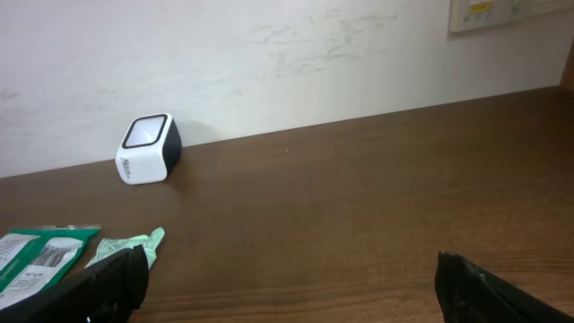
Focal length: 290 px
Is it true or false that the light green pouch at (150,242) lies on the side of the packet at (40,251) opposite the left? true
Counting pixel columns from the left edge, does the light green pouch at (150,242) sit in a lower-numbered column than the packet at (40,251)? no
